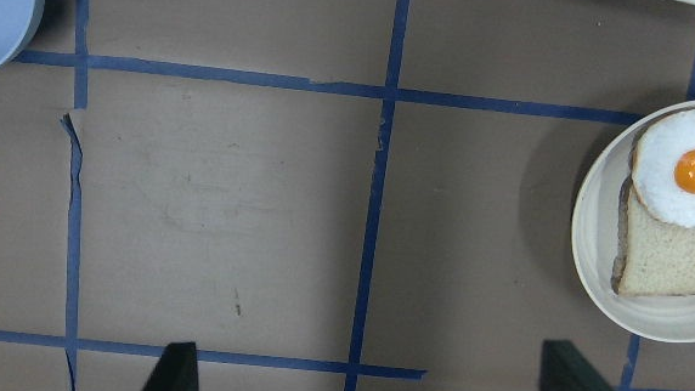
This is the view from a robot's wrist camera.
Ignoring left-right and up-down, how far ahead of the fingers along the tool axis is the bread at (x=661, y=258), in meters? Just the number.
0.290

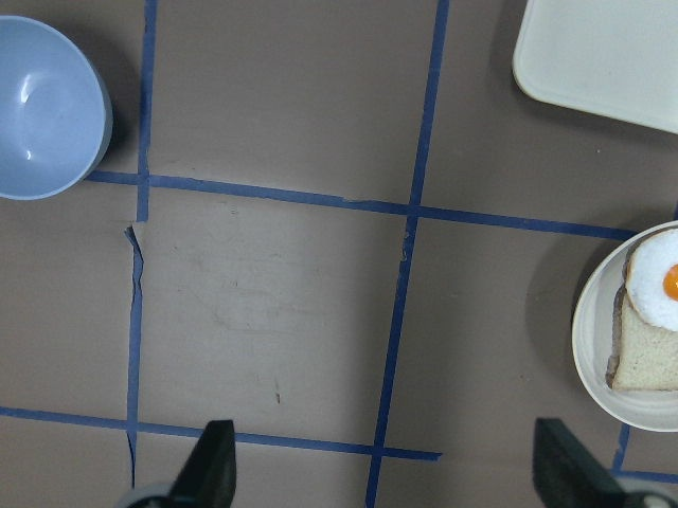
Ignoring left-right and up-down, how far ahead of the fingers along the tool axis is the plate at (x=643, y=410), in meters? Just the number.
0.291

